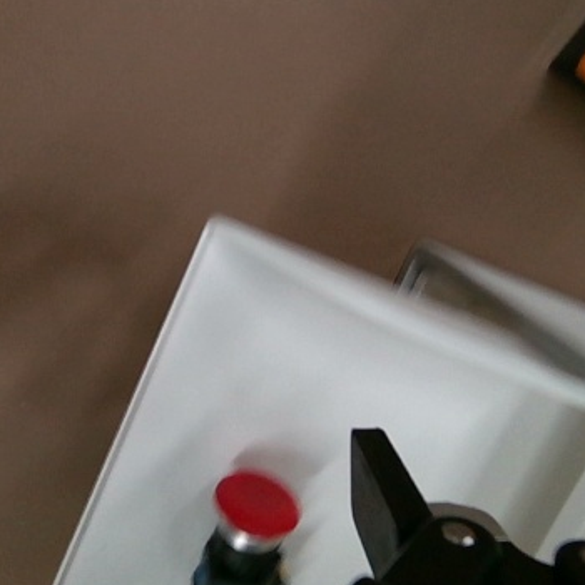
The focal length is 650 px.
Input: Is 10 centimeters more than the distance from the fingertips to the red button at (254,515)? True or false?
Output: false
